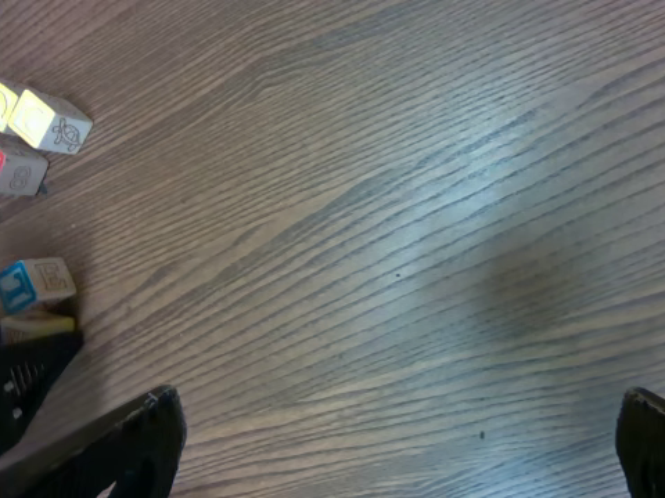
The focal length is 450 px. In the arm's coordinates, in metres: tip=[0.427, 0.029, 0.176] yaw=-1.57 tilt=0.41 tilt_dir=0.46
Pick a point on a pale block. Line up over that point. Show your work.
Pale block: pixel (33, 282)
Spot straight below the gripper: (456, 287)
Offset right in the picture ≈ -0.288 m
Offset up in the picture ≈ -0.005 m
Picture right, in the arm's axes = (cos(yaw), sin(yaw)) = (cos(-1.57), sin(-1.57)) = (0.001, -1.000)
Picture up, in the arm's axes = (-sin(yaw), cos(yaw)) = (1.000, 0.001)
Move = offset right × picture right + offset up × picture up = -0.288 × (0.001, -1.000) + (-0.005) × (1.000, 0.001) = (-0.005, 0.288) m
Goal = tip + move = (0.427, 0.029) + (-0.005, 0.288) = (0.422, 0.317) m
Distance to move = √((-0.005)² + 0.288²) = 0.288 m
Lined up before moving (within 0.02 m)? 0.288 ≥ 0.02, so no
